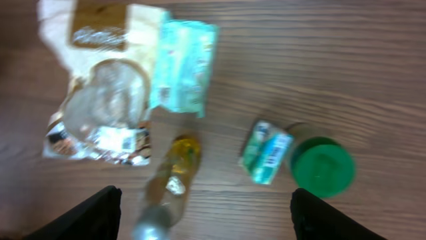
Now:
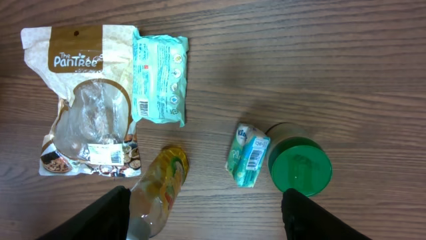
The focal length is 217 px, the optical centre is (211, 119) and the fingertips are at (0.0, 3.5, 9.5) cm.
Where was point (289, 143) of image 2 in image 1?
[314, 142]
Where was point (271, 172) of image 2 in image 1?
[293, 169]
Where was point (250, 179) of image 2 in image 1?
[267, 176]
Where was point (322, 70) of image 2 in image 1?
[345, 74]
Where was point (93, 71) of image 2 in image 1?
[115, 51]
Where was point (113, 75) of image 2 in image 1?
[136, 57]
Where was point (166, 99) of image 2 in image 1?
[189, 88]
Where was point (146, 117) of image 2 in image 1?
[165, 104]
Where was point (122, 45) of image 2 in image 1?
[149, 27]
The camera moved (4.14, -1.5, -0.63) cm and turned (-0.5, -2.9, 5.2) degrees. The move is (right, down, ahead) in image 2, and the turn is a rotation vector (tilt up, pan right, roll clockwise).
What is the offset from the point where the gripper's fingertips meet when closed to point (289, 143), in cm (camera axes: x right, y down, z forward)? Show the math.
Same point in image 1: (314, 142)
Lens distortion: small
Without the rotation = (314, 142) rotated by (0.5, 2.9, -5.2) degrees = (329, 130)
Disparity in x = 329 - 289 = 40 px
Pixels from centre = 329 - 211 = 118 px
Depth = (focal length * move right - pixels from centre * move ahead) / disparity = (217 * 4.14 - 118 * (-0.63)) / 40 = (898.38 - (-74.34)) / 40 = 972.72 / 40 = 24.3 cm
Right of the camera ~ 8.9 cm
Down from the camera ~ 2.8 cm
From the fingertips = (right, down, depth) - fingertips = (8.9, 2.8, 24.3) - (0.0, 3.5, 9.5) = (8.9, -0.7, 14.8) cm
Between the fingers? no
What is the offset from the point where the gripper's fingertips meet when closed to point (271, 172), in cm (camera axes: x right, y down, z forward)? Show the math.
Same point in image 1: (293, 169)
Lens distortion: small
Without the rotation = (293, 169) rotated by (0.5, 2.9, -5.2) degrees = (310, 160)
Disparity in x = 310 - 271 = 39 px
Pixels from centre = 310 - 211 = 99 px
Depth = (focal length * move right - pixels from centre * move ahead) / disparity = (217 * 4.14 - 99 * (-0.63)) / 39 = (898.38 - (-62.37)) / 39 = 960.75 / 39 = 24.6 cm
Right of the camera = (x - centre x) * depth / focal length = (271 - 211) * 24.6 / 217 = 6.8 cm
Down from the camera = (y - centre y) * depth / focal length = (172 - 119) * 24.6 / 217 = 6.0 cm
From the fingertips = (right, down, depth) - fingertips = (6.8, 6.0, 24.6) - (0.0, 3.5, 9.5) = (6.8, 2.5, 15.1) cm
Between the fingers? no
